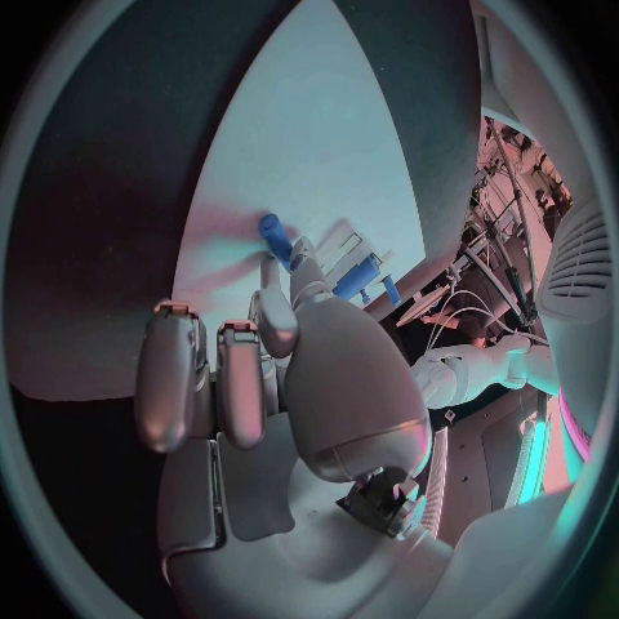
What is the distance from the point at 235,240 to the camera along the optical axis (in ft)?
0.363

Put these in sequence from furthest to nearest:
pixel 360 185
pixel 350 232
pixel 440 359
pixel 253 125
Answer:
pixel 440 359 > pixel 350 232 > pixel 360 185 > pixel 253 125

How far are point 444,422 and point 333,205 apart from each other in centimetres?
340.1

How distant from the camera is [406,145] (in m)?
0.097

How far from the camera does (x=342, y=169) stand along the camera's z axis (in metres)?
0.100

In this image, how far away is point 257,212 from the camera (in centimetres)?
10.1

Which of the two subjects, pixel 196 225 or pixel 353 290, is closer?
pixel 196 225

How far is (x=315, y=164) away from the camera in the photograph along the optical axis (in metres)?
0.091

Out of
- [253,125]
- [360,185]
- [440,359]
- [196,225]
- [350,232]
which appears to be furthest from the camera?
[440,359]

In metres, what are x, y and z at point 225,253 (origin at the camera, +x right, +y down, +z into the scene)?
(-0.057, -0.032, 0.115)

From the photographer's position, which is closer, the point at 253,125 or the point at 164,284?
the point at 253,125

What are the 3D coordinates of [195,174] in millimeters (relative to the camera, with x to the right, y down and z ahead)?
(-55, -54, 68)

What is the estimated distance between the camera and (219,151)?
0.065m

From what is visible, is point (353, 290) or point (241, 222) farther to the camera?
point (353, 290)

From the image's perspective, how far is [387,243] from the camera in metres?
0.195

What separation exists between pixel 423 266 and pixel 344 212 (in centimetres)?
34.1

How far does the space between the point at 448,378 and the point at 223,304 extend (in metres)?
0.428

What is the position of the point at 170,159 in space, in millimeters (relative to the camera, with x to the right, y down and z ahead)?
(-63, -57, 56)

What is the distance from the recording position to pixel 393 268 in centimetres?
26.9

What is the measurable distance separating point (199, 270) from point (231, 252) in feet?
0.091

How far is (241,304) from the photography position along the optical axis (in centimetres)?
17.3
